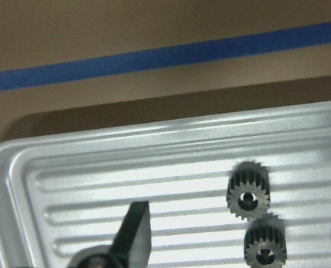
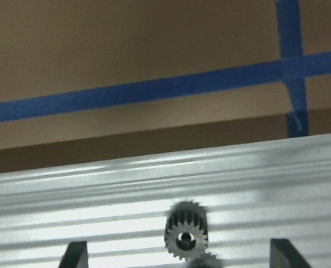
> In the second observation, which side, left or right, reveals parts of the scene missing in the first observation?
right
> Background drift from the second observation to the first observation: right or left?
right
